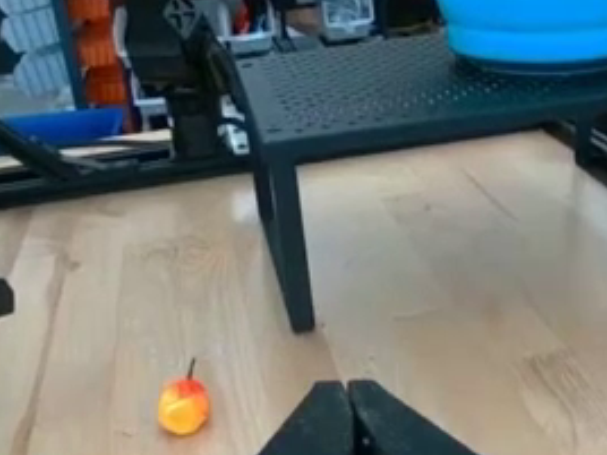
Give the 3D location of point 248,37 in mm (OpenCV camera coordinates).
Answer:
(-183, -607, 2386)

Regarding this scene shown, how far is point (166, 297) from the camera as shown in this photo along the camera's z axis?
0.547m

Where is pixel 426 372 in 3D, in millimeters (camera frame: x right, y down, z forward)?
(74, 88, 440)

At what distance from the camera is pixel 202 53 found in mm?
709

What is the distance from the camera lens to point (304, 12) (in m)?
2.435

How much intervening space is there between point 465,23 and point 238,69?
0.183 meters

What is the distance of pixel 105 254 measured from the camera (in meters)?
0.619

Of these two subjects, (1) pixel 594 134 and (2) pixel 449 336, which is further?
(1) pixel 594 134

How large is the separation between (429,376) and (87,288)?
283 mm

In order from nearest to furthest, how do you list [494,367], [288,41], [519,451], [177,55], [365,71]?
[519,451], [494,367], [365,71], [177,55], [288,41]

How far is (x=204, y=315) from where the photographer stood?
519mm

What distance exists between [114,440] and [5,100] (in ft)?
11.564

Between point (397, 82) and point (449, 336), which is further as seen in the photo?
point (397, 82)

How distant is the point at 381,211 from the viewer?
65.3 cm

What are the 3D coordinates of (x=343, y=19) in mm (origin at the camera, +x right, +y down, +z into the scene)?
(121, -654, 2364)

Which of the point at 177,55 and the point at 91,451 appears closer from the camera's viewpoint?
the point at 91,451

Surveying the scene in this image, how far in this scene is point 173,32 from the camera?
673mm

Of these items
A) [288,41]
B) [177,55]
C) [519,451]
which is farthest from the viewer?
[288,41]

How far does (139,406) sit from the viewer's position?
43.1cm

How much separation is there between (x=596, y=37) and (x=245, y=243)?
30.6 cm

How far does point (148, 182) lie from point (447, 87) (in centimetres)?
36.3

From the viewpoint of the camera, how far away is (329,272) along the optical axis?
559 mm

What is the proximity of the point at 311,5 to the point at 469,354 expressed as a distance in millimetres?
2116
